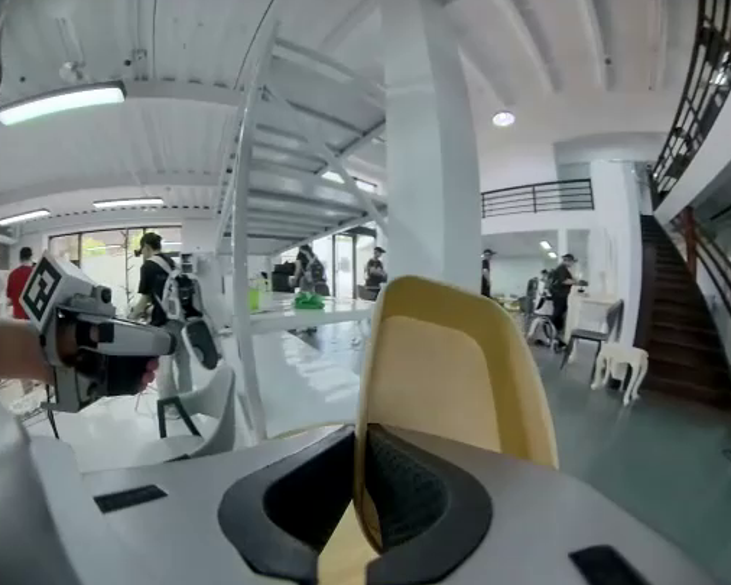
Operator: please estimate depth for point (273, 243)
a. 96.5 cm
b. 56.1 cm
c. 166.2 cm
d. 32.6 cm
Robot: c. 166.2 cm
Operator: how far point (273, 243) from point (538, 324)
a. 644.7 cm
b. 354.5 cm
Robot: b. 354.5 cm
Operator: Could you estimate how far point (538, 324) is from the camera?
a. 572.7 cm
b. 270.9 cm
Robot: b. 270.9 cm
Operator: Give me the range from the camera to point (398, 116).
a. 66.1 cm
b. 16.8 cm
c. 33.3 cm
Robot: a. 66.1 cm
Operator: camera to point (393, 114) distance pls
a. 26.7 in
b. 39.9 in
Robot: a. 26.7 in
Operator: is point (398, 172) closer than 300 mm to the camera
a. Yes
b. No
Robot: b. No
